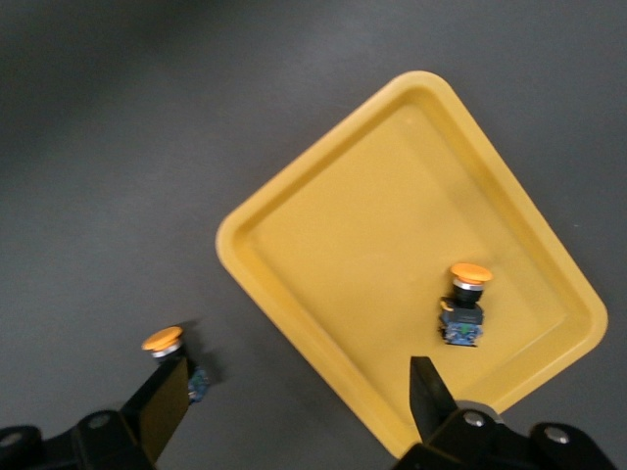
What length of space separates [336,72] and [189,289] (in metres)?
0.267

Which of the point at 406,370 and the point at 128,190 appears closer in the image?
the point at 128,190

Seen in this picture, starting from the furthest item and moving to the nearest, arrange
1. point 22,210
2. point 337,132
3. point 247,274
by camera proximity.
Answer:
1. point 22,210
2. point 247,274
3. point 337,132

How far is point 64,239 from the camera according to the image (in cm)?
39.4

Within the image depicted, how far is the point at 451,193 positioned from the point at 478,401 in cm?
22.6

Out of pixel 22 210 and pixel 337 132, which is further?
pixel 22 210

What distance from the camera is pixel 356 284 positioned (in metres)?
0.398

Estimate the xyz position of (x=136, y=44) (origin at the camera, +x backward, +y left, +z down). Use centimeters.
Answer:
(-36.1, 17.3, -18.5)

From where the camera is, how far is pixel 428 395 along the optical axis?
0.396 ft

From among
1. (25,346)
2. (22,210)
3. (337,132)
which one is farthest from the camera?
(25,346)

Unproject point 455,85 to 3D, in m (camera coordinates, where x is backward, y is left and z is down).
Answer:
(-0.367, -0.135, -0.147)

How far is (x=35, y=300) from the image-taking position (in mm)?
406

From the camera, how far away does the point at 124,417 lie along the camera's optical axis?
0.371 ft

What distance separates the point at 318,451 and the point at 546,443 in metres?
0.400

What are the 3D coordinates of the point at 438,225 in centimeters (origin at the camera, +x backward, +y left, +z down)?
(-38.7, -12.5, -1.1)

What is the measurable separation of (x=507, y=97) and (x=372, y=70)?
0.135m

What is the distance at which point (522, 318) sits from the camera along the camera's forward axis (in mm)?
405

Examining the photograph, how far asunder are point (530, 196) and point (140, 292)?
42.0 cm

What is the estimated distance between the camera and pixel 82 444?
0.314 feet

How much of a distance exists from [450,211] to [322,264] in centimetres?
14.1

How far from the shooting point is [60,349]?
0.416 meters

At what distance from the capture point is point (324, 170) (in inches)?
14.86
